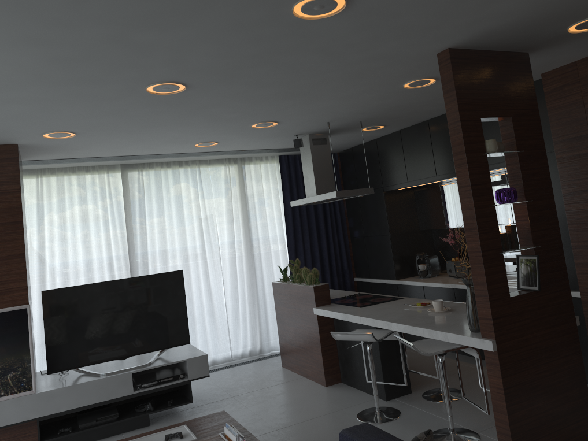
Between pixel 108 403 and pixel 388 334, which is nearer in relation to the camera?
pixel 388 334

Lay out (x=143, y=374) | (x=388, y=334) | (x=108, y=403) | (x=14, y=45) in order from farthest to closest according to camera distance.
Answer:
(x=143, y=374)
(x=108, y=403)
(x=388, y=334)
(x=14, y=45)

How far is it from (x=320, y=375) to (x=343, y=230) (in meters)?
2.57

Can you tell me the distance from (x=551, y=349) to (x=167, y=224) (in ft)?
14.6

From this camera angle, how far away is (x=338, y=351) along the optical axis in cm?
516

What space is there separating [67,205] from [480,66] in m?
4.70

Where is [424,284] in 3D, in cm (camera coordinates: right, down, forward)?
(148, 72, 590)

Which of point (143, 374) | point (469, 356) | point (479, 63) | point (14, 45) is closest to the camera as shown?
point (14, 45)

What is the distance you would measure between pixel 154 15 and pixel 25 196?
425 cm

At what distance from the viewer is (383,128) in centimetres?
577

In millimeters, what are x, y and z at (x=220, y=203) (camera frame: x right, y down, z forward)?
(-945, -218, 6577)

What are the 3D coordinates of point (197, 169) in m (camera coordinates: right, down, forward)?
(-1.23, -0.65, 6.49)

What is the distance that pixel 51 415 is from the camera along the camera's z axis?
427 centimetres

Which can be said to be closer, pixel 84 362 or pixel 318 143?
pixel 84 362

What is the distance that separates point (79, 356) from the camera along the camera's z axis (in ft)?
15.0

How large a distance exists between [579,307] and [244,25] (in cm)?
357

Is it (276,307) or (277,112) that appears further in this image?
(276,307)

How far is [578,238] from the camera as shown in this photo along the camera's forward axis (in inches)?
158

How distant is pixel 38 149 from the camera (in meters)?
4.62

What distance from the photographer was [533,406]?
10.4 ft

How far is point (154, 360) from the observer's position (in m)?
4.85

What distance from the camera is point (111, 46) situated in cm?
245

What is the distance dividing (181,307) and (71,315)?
0.96m
